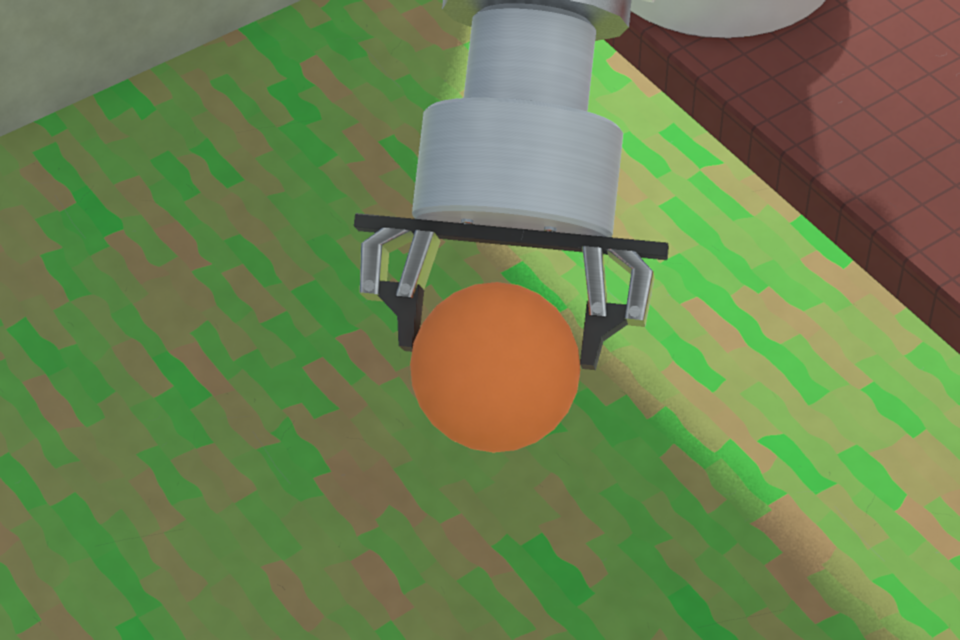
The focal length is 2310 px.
In this image, the depth of the spot at x=276, y=363 is roughly 7 ft.
Judging by eye, the spot at x=398, y=246 is 3 ft from the camera.
The direct distance between the spot at x=639, y=265 and the spot at x=396, y=361 works out to 4 ft.
From the viewpoint of this photo, the spot at x=639, y=265 is 3 ft away.
Of the spot at x=562, y=372 and the spot at x=295, y=287, the one farther from the camera is the spot at x=295, y=287.
The spot at x=396, y=361 is at a depth of 7 ft.
